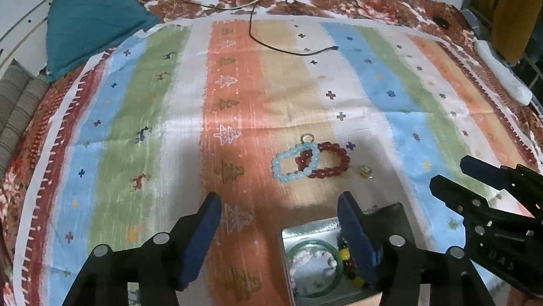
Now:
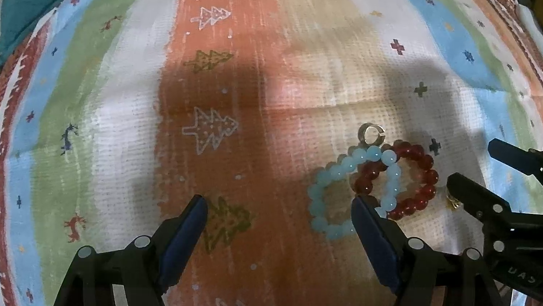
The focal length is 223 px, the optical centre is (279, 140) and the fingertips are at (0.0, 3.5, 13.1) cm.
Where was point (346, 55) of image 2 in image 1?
[297, 101]
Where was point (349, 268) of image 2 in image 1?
[293, 197]
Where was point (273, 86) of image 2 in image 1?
[258, 117]
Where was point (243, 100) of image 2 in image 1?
[243, 122]
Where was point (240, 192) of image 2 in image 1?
[240, 161]
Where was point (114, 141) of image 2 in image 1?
[175, 137]
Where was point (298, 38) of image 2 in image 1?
[272, 94]
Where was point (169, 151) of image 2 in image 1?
[207, 142]
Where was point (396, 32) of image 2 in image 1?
[332, 86]
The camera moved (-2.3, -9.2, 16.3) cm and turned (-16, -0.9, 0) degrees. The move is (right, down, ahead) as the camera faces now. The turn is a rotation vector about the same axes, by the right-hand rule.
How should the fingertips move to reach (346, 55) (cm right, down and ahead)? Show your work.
In image 1: (297, 101)
Lens distortion: too large to triangulate
Depth by eye: about 18.6 cm
Right of the camera: about 6.2 cm
Down from the camera: about -7.8 cm
Offset = (right, down, depth) - fingertips = (6.2, -7.8, 18.6) - (0.0, 3.5, 13.1) = (6.2, -11.3, 5.5) cm
Is that point where the fingertips would close? no
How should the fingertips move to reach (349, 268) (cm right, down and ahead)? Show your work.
In image 1: (293, 197)
Lens distortion: too large to triangulate
Depth by eye: about 12.8 cm
Right of the camera: about 4.8 cm
Down from the camera: about 8.6 cm
Offset = (right, down, depth) - fingertips = (4.8, 8.6, 12.8) - (0.0, 3.5, 13.1) = (4.8, 5.1, -0.3) cm
Is that point where the fingertips would close? no
